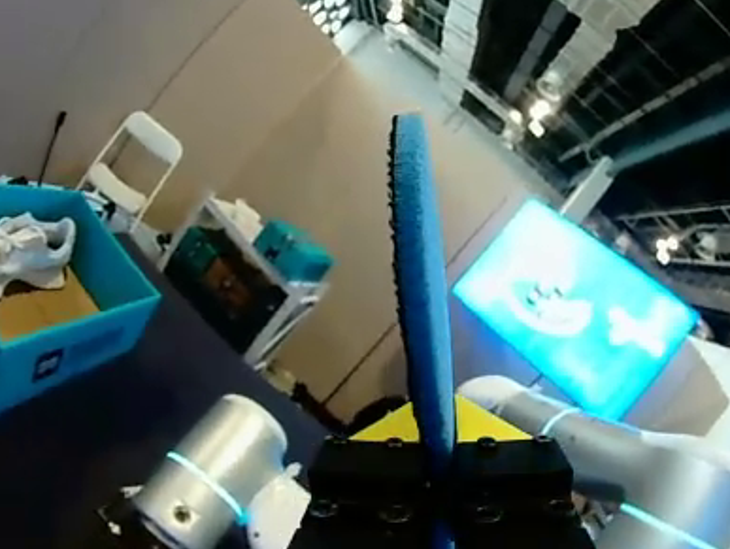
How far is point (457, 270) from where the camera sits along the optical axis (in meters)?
2.25

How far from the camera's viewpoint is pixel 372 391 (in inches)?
91.34

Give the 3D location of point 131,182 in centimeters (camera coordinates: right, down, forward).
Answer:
(-149.9, -53.0, 215.7)

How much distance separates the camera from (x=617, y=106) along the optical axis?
14.307 feet

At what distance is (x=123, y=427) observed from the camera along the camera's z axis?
51.6cm

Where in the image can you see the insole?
(419,272)

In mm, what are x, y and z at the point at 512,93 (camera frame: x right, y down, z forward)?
(2336, -2989, 5759)

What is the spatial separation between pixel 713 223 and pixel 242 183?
6244 millimetres

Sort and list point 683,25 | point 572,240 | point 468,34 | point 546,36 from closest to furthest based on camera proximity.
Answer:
1. point 572,240
2. point 683,25
3. point 546,36
4. point 468,34

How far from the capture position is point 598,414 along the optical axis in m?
1.37

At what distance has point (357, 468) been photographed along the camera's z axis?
0.08m

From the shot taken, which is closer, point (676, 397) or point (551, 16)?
point (676, 397)

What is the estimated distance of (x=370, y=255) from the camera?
234.3 cm

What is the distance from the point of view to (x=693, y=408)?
1800 mm

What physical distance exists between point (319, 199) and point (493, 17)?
4247mm

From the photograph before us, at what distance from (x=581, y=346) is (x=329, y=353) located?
4.712 feet

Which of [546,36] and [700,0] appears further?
[546,36]

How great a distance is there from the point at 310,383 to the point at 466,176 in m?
1.58
